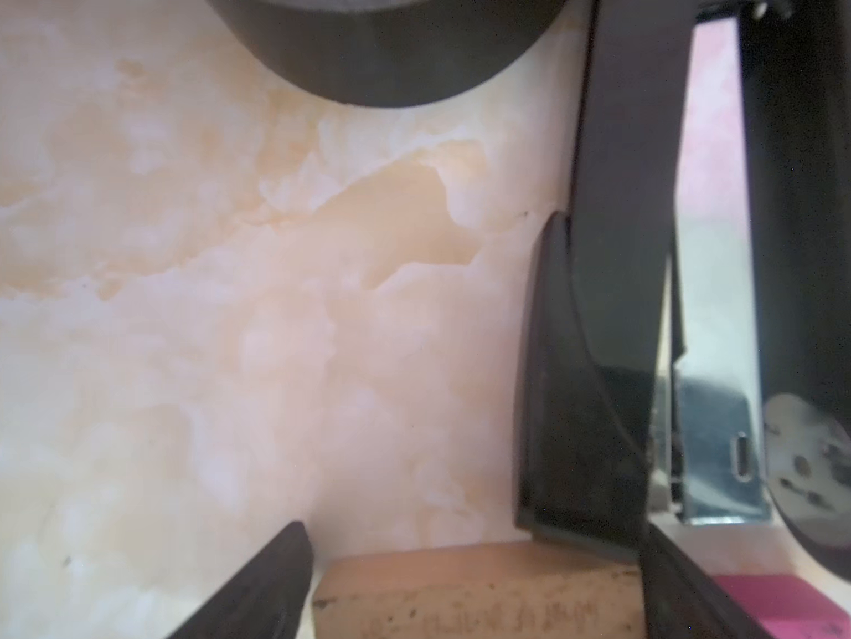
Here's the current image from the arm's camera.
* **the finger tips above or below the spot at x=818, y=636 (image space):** above
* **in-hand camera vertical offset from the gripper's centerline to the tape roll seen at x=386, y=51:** up 10 cm
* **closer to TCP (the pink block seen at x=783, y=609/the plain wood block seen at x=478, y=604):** the plain wood block
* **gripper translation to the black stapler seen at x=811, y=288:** right 6 cm, up 6 cm and forward 0 cm
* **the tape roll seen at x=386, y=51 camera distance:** 8 cm
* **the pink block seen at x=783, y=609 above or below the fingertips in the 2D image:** below
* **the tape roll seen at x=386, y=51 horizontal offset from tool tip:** left 2 cm
